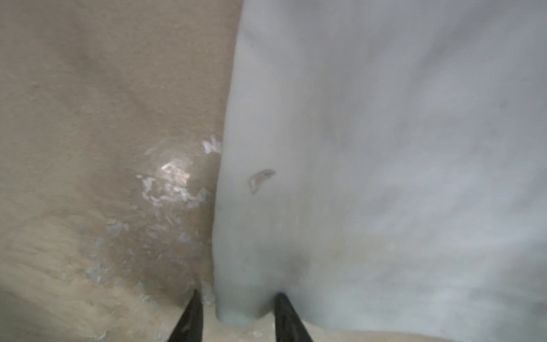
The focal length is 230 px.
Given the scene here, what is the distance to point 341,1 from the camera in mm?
66

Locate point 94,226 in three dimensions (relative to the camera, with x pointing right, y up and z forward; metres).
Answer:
(-0.066, -0.019, 0.078)

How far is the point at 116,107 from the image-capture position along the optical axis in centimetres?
6.8

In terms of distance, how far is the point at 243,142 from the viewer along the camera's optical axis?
76 millimetres

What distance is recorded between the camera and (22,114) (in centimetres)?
6.5

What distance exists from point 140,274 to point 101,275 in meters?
0.016

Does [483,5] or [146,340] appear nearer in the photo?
[483,5]

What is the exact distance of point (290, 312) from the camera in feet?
0.273

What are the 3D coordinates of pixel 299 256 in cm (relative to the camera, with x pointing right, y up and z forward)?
(0.9, -3.1, 9.3)

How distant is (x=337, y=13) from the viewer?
67 mm

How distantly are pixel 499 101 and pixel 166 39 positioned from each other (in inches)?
3.78

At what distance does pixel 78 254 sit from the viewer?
0.262 ft

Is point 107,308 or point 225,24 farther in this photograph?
point 107,308

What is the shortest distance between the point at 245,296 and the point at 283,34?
0.088 meters

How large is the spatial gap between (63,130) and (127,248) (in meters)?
0.044

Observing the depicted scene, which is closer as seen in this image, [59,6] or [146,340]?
[59,6]

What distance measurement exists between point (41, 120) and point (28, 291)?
0.069 m

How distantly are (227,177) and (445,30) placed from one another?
7.2 cm

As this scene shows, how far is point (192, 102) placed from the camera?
70mm

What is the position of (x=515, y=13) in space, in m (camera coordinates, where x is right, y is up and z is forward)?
(0.061, 0.038, 0.071)

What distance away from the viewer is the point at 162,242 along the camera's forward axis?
0.082m
